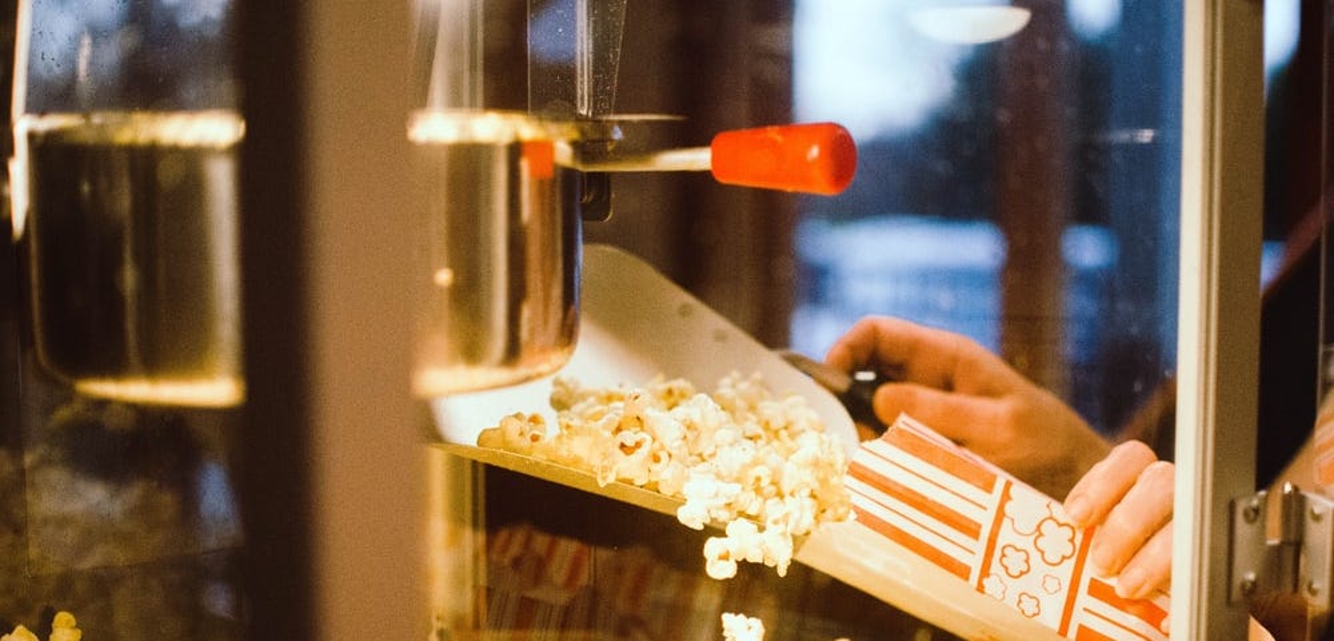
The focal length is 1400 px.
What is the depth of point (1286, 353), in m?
0.699
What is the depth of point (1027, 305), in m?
1.069
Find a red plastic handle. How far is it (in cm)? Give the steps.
Position in the image: (786, 158)
Edges: (711, 156), (855, 159)
Size in pixels = √((855 − 711)² + (159 − 156)²) = 144 px
True size ≈ 8.0 cm
Depth = focal length × true size / size in pixels = 1400 × 8.0 / 144 = 77.8 cm
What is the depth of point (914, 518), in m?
0.862
